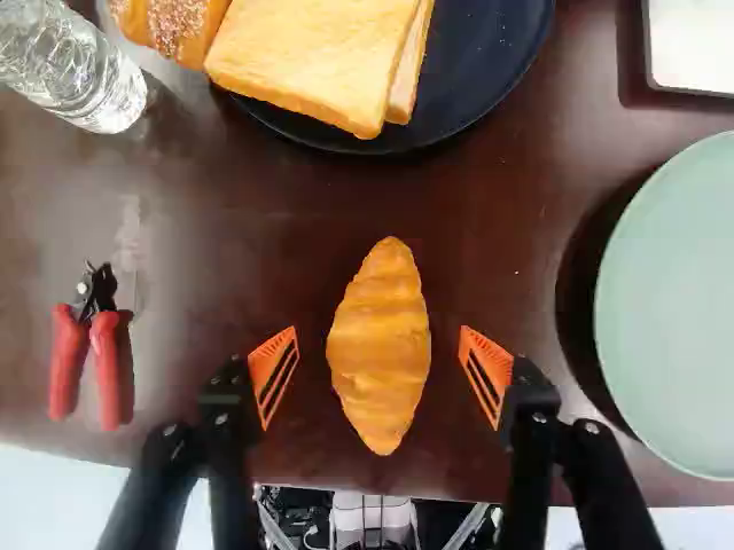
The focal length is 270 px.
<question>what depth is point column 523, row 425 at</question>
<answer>4.3 inches</answer>
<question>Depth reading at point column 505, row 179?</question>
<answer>7.6 inches</answer>
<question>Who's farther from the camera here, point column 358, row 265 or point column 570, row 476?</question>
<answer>point column 358, row 265</answer>
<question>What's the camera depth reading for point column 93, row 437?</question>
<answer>8.0 inches</answer>
